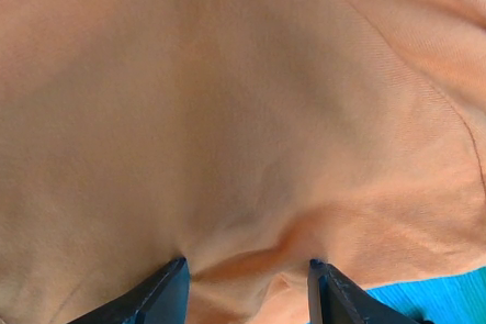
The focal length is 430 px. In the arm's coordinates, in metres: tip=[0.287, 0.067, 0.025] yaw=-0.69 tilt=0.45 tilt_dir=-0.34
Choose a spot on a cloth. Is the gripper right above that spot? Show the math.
Cloth: at (247, 115)
Spot straight below the gripper: (243, 265)
Error right in the image: about 0.005 m
Error up in the image: about 0.053 m
Image right, in the arm's axes = (cos(yaw), sin(yaw)) = (cos(-0.69), sin(-0.69)) = (0.771, -0.637)
Image up, in the arm's axes = (-sin(yaw), cos(yaw)) = (0.637, 0.771)
Move = error right * image right + error up * image up = 0.005 * (0.771, -0.637) + 0.053 * (0.637, 0.771) = (0.038, 0.038) m
Goal = tip + move = (0.287, 0.067) + (0.038, 0.038) = (0.325, 0.105) m
Length of the move = sqrt(0.038^2 + 0.038^2) = 0.054 m
Lined up (within 0.02 m)? 0.054 >= 0.02, so no
